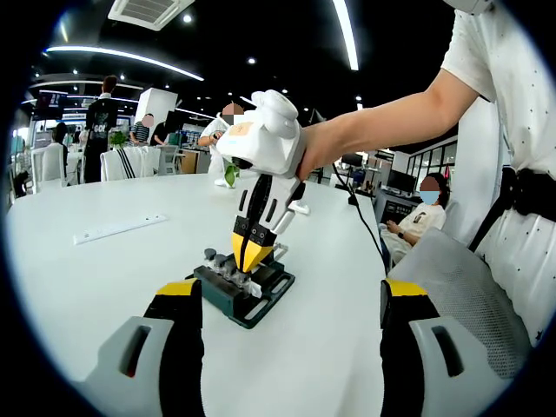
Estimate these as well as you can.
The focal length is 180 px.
How far apart are the surface at (266, 148) and the surface at (379, 195) in real space, point to point?
around 2.871 metres

Which sits further from the lens, the surface at (266, 148) or the surface at (134, 193)?
the surface at (134, 193)

Quick check: how far is the surface at (399, 218) from the surface at (134, 193)?
around 2.850 metres

